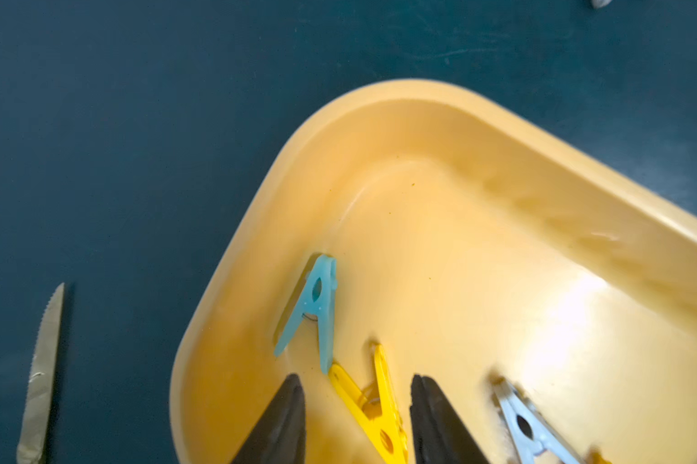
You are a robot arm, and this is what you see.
Query: Is it wrong to say that the knife located at (40, 387) sits left of the light blue clothespin located at (316, 303) from the camera's point of view?
Result: No.
Query: If a laser pointer's dot moved from the light blue clothespin located at (316, 303) to the knife located at (40, 387) on a screen displaying this picture, would it travel right or left?
Result: Left.
